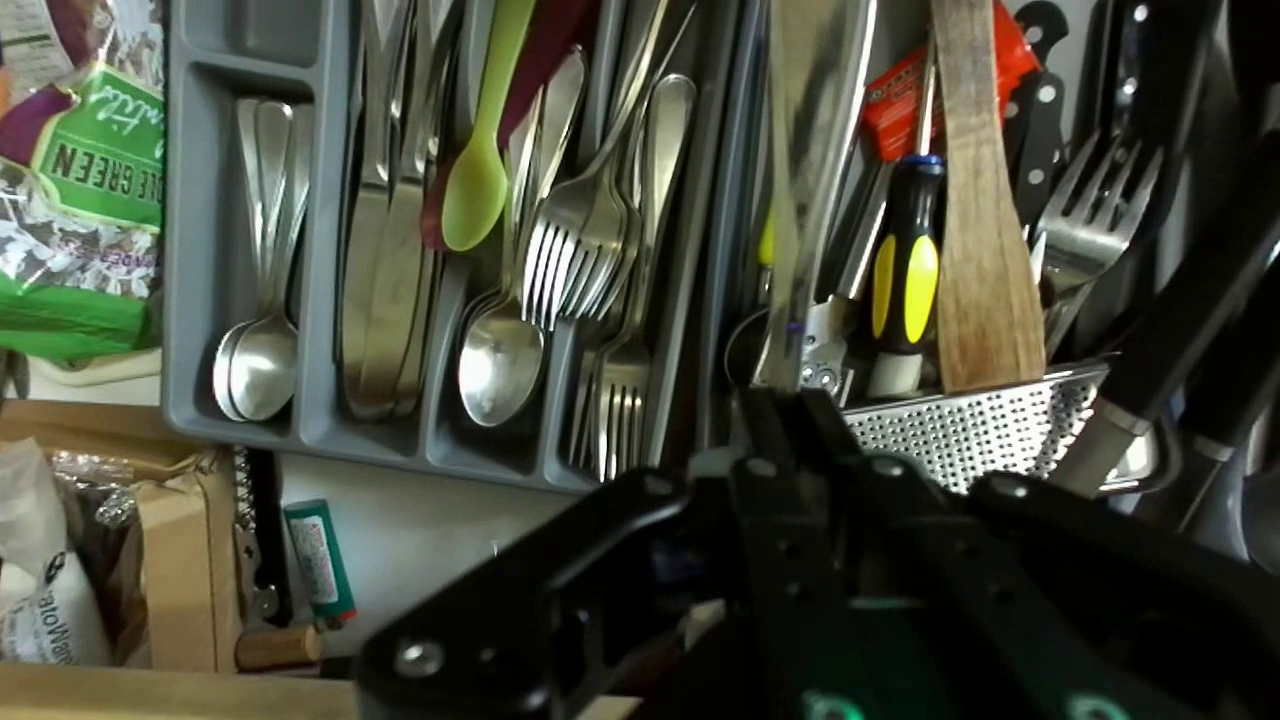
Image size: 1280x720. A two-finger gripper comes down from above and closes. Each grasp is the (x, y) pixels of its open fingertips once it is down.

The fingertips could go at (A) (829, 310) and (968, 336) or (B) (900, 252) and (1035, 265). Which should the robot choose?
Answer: A

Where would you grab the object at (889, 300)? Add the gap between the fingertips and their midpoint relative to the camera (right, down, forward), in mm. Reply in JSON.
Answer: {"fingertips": [[857, 285], [952, 298]], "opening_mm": 45, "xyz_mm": [125, -34, 352]}

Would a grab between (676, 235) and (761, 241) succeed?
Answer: Yes

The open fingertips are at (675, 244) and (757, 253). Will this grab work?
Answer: Yes

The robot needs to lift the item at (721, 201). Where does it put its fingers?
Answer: [[689, 226], [749, 232]]

